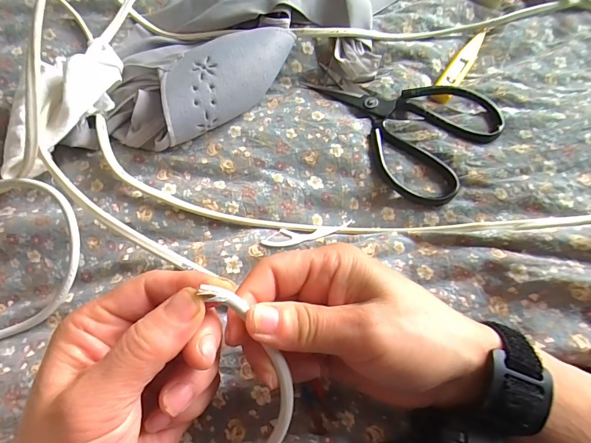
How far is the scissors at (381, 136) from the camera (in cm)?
32.9
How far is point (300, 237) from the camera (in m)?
0.283
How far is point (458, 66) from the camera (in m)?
0.355
